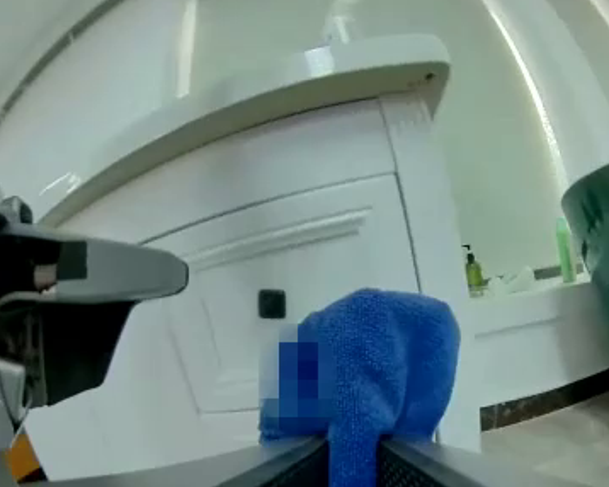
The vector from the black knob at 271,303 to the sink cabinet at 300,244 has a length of 7.3 cm.
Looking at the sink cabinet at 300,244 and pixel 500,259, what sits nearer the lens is the sink cabinet at 300,244.
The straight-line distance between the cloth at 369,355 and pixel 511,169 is 111.3 cm.
